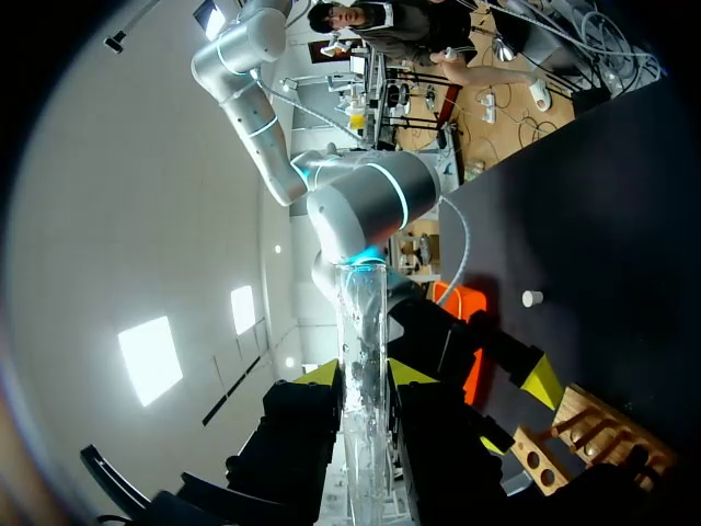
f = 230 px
**Question:** How far does the camera sit from the point at 217,169?
**Answer:** 2.24 metres.

**Question:** How far from the point at 467,153 is the point at 217,169?
**Answer:** 2.77 metres.

**Question:** Can you tell how far the point at 250,362 is from the camera?
**Answer:** 2.97 metres.

